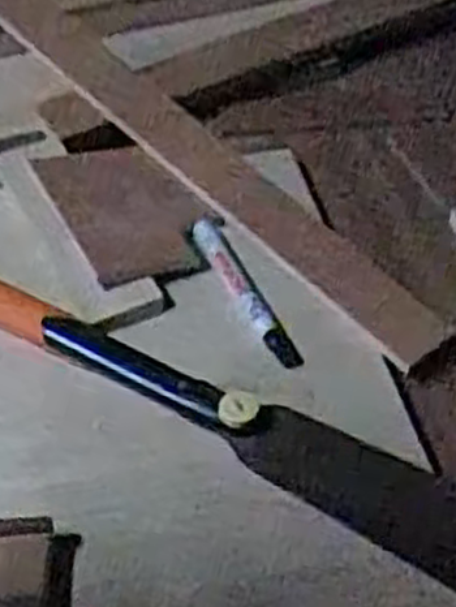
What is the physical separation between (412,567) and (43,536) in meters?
0.220

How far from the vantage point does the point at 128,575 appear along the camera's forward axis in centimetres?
59.8

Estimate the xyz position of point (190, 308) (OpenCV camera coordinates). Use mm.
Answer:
(-26, 4, 739)

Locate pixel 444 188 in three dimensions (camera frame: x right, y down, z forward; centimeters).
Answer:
(20.0, -10.6, 94.8)

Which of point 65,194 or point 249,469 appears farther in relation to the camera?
point 65,194

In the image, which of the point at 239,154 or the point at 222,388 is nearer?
the point at 222,388

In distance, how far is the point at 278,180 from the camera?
859 mm

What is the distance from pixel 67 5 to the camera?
1.096 m

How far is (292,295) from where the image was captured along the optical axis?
0.750 m

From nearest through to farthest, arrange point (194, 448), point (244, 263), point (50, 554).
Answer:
1. point (50, 554)
2. point (194, 448)
3. point (244, 263)

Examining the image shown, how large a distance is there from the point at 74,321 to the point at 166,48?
0.370 meters

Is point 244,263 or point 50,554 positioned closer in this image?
point 50,554

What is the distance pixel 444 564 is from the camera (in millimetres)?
603

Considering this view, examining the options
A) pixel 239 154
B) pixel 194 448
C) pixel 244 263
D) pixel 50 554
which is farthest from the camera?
pixel 239 154

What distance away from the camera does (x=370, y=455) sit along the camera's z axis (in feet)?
2.144

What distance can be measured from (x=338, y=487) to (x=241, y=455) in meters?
0.065

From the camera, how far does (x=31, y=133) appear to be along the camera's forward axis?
898mm

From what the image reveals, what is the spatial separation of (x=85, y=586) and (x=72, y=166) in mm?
372

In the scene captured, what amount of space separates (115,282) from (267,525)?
0.767ft

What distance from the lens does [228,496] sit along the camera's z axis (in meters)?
0.638

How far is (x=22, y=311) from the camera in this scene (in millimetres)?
736

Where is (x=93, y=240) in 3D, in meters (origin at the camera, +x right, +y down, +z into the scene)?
(-0.103, -0.048, 0.797)

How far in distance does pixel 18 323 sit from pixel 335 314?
0.225 m
